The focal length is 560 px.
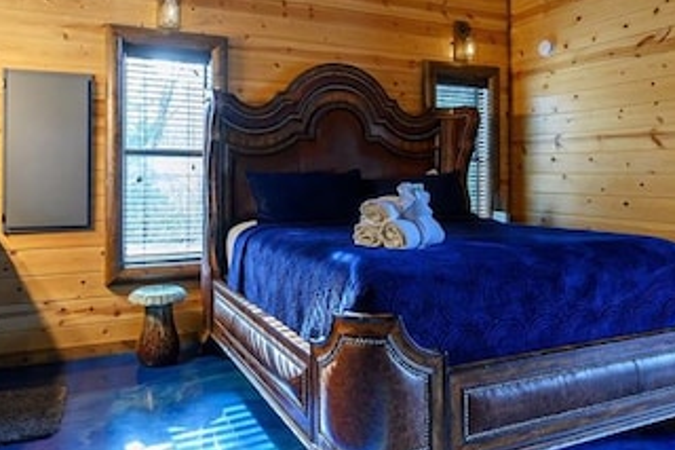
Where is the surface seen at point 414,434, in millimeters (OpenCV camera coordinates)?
(254, 693, 1991)

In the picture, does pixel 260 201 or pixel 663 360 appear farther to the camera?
pixel 260 201

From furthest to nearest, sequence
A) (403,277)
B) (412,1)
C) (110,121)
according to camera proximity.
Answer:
(412,1) > (110,121) > (403,277)

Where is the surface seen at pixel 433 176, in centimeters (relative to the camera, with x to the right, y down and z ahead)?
(69, -37, 409)

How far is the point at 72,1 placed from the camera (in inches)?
137

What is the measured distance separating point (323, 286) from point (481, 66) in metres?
3.43

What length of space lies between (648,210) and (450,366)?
2.73m

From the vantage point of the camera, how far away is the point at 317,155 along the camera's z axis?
4113mm

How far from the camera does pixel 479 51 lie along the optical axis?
16.3ft

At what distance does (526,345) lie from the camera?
7.40 feet

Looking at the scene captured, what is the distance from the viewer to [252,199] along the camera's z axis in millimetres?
3874

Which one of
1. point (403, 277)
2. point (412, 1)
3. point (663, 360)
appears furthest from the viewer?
point (412, 1)

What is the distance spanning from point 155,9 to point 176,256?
68.0 inches

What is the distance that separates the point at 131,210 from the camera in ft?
12.5

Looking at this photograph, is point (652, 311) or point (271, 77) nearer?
point (652, 311)

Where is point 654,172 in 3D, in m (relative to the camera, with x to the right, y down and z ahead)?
(2.19, -0.39, 3.98)

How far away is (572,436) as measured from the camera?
2.35 meters

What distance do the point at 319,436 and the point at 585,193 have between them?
3.30m

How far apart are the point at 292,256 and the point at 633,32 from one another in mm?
3135

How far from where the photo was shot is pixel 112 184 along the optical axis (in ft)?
12.0

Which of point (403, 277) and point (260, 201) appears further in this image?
point (260, 201)

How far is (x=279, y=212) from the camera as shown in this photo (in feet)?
11.9

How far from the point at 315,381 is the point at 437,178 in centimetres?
228
